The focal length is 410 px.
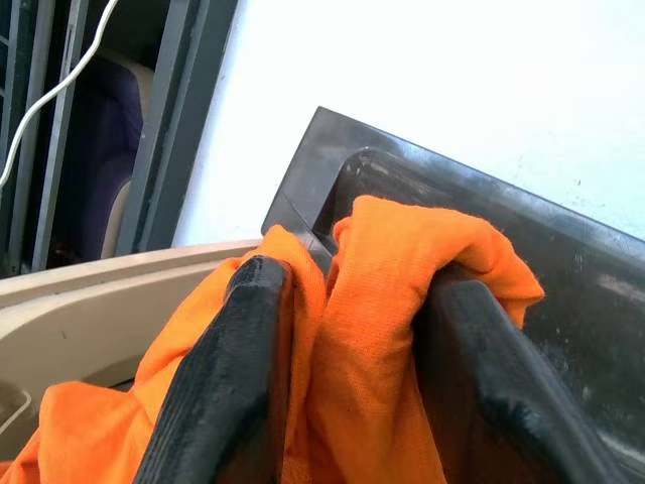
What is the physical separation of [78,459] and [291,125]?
0.52 meters

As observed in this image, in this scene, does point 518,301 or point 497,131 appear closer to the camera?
point 518,301

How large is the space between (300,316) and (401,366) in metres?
0.02

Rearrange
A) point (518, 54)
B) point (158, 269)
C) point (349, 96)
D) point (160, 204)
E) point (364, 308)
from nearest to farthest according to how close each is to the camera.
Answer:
point (364, 308), point (158, 269), point (518, 54), point (349, 96), point (160, 204)

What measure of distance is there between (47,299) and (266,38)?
484 millimetres

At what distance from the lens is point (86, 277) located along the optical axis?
27.5 cm

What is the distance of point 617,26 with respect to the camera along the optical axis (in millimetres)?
356

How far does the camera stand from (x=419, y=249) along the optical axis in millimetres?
75

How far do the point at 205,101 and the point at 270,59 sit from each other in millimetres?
154

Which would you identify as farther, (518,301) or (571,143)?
(571,143)

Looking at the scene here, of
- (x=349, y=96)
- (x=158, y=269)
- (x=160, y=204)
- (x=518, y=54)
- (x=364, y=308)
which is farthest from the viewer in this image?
(x=160, y=204)

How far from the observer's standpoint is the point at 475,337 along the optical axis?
2.47 inches

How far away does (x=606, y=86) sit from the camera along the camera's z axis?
0.36 metres

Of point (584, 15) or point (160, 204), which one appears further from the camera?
point (160, 204)

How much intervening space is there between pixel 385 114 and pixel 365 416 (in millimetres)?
464

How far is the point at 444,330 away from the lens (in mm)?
68

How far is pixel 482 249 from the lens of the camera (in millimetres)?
82

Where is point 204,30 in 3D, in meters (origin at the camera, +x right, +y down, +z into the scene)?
(-0.183, -0.322, 0.629)

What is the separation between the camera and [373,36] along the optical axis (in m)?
0.50

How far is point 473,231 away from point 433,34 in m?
0.45

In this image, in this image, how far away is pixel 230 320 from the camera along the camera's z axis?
0.07 meters

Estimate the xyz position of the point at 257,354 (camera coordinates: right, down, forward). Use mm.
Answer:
(-10, 18, 61)

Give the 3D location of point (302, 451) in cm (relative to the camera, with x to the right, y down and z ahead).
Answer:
(-0.4, 4.3, 8.1)
